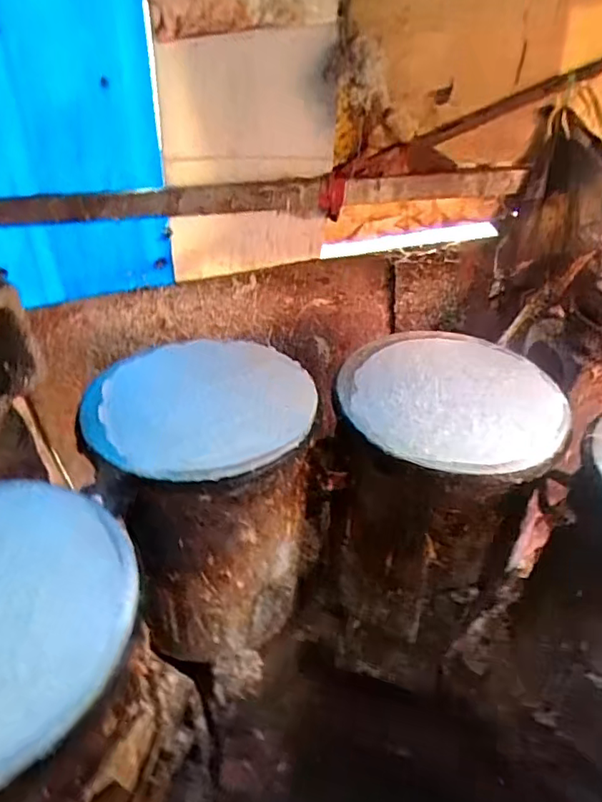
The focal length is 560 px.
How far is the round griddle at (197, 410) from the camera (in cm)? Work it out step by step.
Endpoints: (80, 430), (318, 393)
Actual size ~ 39.4 cm
Size in the image = sqrt((318 - 80)**2 + (430 - 393)**2) = 241 px
Depth = focal length * actual size / size in the image = 560 * 39.4 / 241 = 91.6 cm
